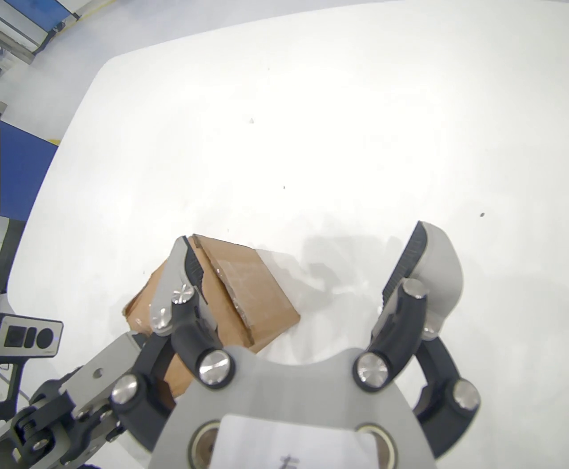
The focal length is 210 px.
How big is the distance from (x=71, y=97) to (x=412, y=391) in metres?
3.76

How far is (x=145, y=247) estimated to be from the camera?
26.9cm

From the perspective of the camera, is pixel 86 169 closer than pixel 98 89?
Yes

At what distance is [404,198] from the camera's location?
0.18 meters

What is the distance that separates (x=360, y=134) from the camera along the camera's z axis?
0.21m

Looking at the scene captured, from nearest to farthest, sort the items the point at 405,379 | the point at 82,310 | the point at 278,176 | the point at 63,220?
the point at 405,379, the point at 278,176, the point at 82,310, the point at 63,220

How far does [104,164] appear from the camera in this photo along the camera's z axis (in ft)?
1.16

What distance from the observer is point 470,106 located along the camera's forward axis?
0.594 feet

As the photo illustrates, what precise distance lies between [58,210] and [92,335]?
0.898ft

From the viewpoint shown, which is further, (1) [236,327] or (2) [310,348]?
(2) [310,348]

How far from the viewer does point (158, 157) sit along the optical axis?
1.002 ft

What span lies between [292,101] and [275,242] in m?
0.17

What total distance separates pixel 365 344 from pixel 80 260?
414 mm

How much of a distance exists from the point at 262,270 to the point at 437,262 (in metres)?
0.14

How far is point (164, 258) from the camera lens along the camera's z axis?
0.25 metres

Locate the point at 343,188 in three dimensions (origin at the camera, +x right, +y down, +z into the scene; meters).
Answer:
(0.050, -0.035, 0.201)

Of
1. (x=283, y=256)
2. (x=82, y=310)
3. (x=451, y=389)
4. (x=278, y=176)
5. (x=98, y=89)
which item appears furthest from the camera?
(x=98, y=89)

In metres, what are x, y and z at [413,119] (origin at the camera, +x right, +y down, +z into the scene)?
(0.112, -0.097, 0.195)

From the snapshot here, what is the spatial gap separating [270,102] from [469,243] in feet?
0.81

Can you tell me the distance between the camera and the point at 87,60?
2.41m

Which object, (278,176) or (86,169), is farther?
(86,169)

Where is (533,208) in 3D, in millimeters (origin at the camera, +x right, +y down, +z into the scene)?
(177, -12, 149)

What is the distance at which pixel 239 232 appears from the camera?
226 mm
